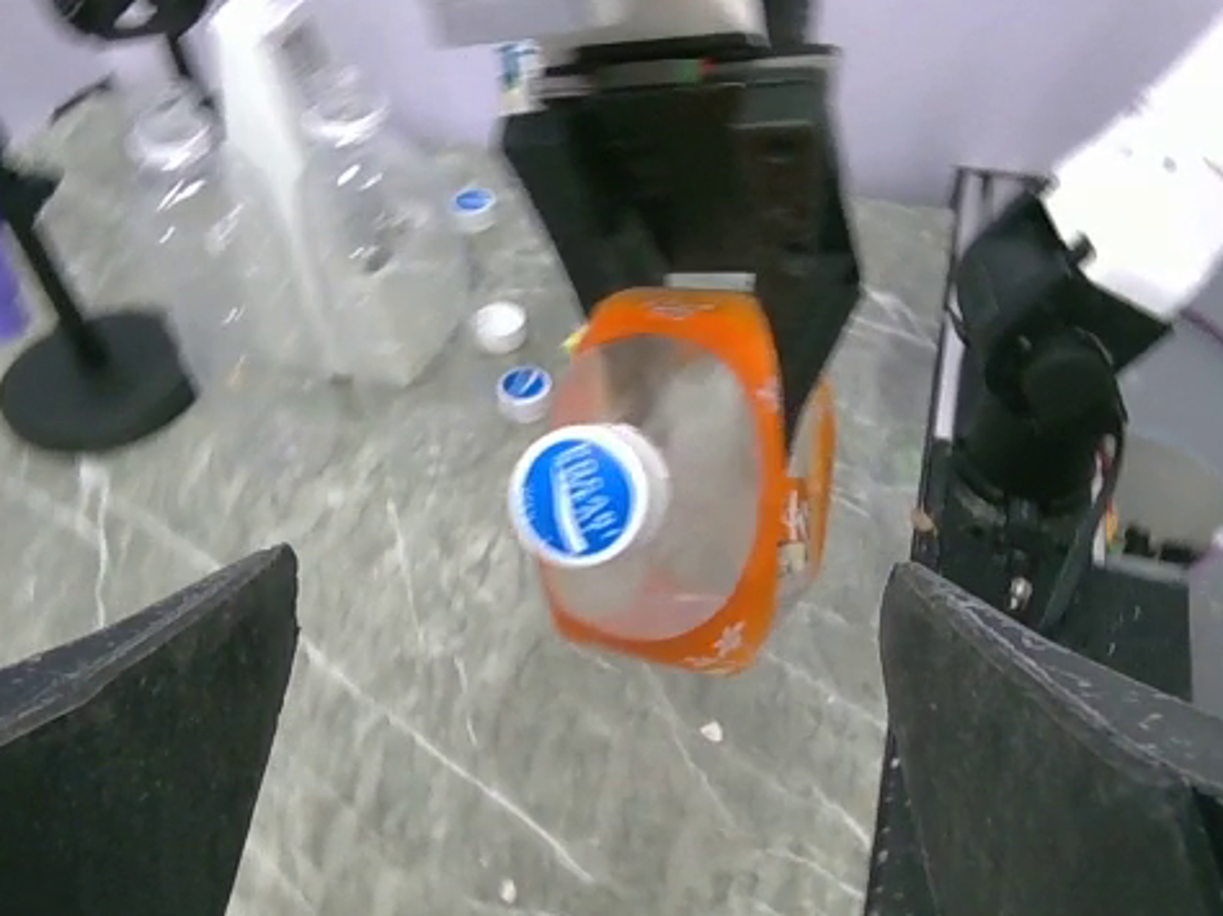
Right or left? Which way must the bottle near x=383, y=248 be moved for it to appear horizontally centred in the photo?
Right
Is the bottle near x=383, y=248 wider than 5.8 in in width?
No
With respect to the white cap near x=525, y=385, what is the relative position of the bottle near x=383, y=248 along the camera's left/right, up/down and forward/back axes? [inches]
2.0 in left, 2.1 in up, 4.5 in back
